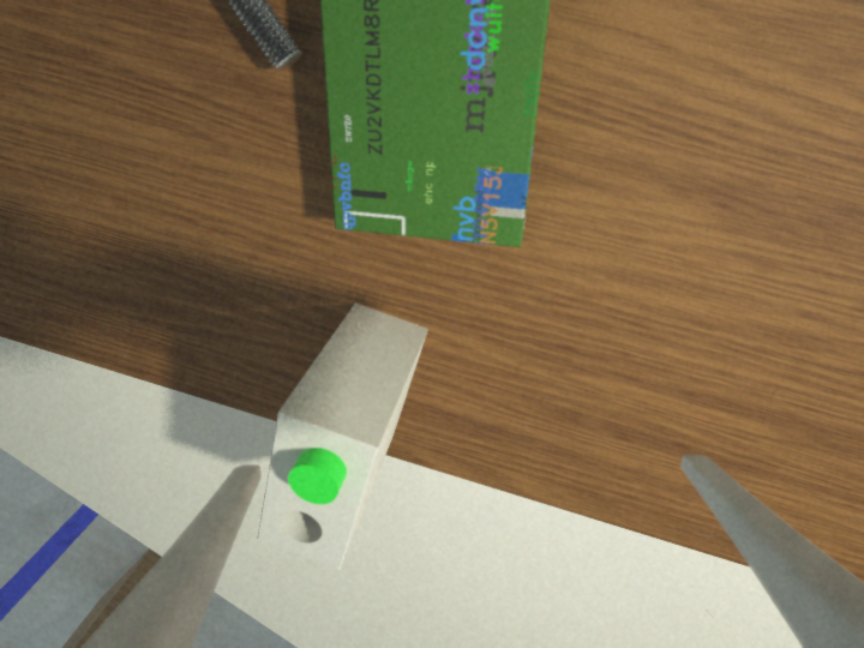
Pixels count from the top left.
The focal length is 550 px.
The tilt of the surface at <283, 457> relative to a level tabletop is 0°.
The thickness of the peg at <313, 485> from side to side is 0.7 in.
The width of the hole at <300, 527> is 0.7 in.
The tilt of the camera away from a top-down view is 32°.
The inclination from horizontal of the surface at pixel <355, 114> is 0°.
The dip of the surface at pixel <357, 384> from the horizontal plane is 90°.
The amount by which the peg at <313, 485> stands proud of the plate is 0.3 in.
